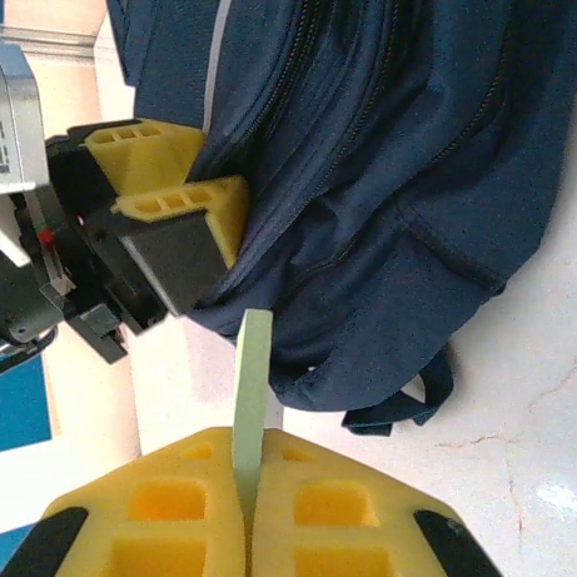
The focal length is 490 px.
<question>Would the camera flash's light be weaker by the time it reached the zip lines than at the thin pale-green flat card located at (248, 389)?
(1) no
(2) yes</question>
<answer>2</answer>
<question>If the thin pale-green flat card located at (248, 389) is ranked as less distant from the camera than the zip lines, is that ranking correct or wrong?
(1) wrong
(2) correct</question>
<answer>2</answer>
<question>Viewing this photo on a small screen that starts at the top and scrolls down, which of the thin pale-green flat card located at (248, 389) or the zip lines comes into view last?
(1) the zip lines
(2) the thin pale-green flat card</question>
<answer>2</answer>
